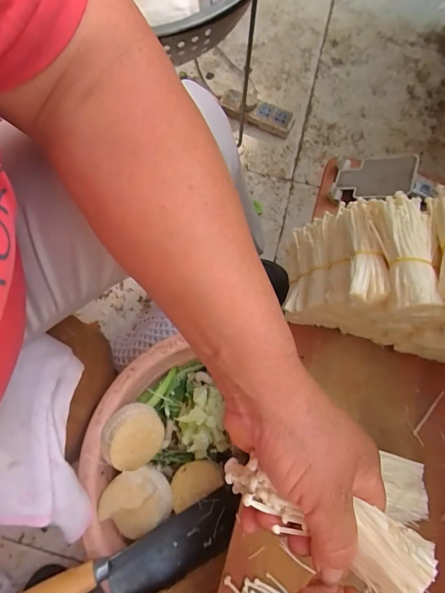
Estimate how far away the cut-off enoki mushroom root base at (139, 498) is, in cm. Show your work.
Opposite edges: (100, 520), (160, 472)
Physical span ≈ 10.2 cm
Span in pixels = √((160 - 100)² + (520 - 472)²) = 77 px
Focal length ≈ 350 px
Depth = focal length · physical span / span in pixels = 350 · 10.2 / 77 = 46.4 cm
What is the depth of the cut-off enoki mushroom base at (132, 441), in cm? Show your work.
Opposite edges: (132, 402), (132, 470)
Physical span ≈ 9.4 cm
Span in pixels = 470 - 402 = 68 px
Depth = focal length · physical span / span in pixels = 350 · 9.4 / 68 = 48.4 cm
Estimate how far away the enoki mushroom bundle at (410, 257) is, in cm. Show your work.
Opposite edges: (412, 199), (412, 307)
Physical span ≈ 8.8 cm
Span in pixels = 307 - 199 = 108 px
Depth = focal length · physical span / span in pixels = 350 · 8.8 / 108 = 28.5 cm
